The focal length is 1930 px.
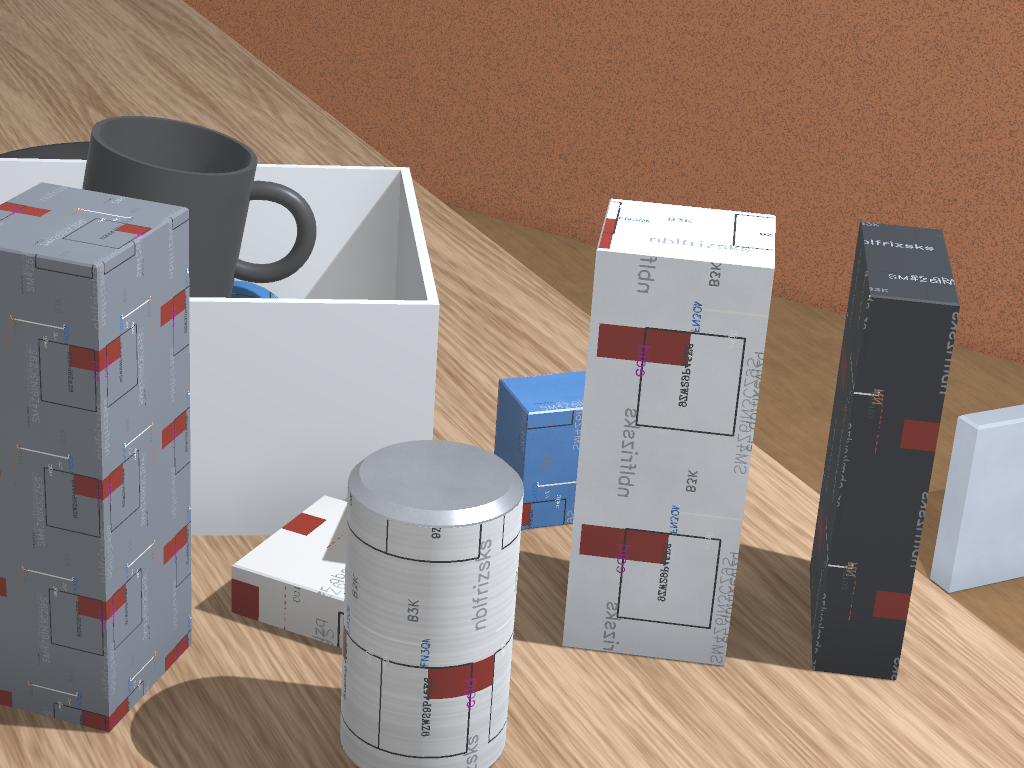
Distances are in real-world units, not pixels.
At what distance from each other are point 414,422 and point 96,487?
215 millimetres

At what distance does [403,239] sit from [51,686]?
355mm

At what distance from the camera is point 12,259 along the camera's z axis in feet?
2.286

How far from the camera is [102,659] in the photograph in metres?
0.755

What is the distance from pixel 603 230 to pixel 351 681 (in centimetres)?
20.9

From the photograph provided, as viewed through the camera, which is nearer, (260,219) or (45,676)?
(45,676)

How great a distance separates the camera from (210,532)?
91.8 centimetres

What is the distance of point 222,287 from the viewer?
0.982 meters

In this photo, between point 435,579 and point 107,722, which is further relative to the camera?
point 107,722

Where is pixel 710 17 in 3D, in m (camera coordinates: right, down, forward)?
(0.358, -0.662, 3.488)

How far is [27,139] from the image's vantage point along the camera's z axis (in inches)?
57.15

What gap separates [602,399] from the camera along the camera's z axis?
797 mm

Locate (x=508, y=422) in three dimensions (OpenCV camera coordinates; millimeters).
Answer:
(-2, 19, 944)

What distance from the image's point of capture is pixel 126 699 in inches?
30.61

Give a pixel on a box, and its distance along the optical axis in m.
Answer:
(93, 451), 0.718 m

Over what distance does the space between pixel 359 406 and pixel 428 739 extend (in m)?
0.211

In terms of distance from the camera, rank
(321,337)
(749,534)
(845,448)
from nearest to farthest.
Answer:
(845,448)
(321,337)
(749,534)

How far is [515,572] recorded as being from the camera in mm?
732
